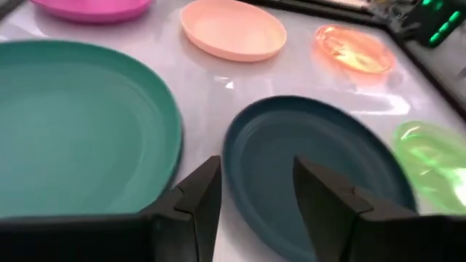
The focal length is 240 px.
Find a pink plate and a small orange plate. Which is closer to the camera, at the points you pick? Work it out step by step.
Pink plate: pixel (84, 15), depth ≈ 33.8 cm
Small orange plate: pixel (346, 44), depth ≈ 48.0 cm
Comparison: 33.8 < 48.0
Closer to the camera: pink plate
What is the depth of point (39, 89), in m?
0.258
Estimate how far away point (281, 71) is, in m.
0.379
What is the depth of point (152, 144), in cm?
23.6
